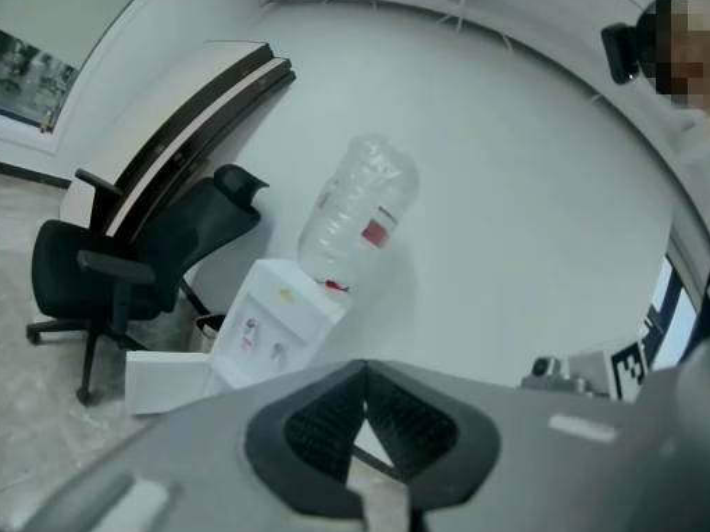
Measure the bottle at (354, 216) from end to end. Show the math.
True size ~ 43.6 cm
Edges: (315, 280), (396, 148)
Size in pixels = sqrt((396 - 315)**2 + (280 - 148)**2) = 155 px
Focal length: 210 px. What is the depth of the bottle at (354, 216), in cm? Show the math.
Depth = focal length * true size / size in pixels = 210 * 43.6 / 155 = 59.1 cm
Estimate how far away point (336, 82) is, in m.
1.016
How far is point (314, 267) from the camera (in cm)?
59.8
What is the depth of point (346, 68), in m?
1.008
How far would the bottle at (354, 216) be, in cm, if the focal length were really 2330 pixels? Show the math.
Depth = focal length * true size / size in pixels = 2330 * 43.6 / 155 = 655.4 cm
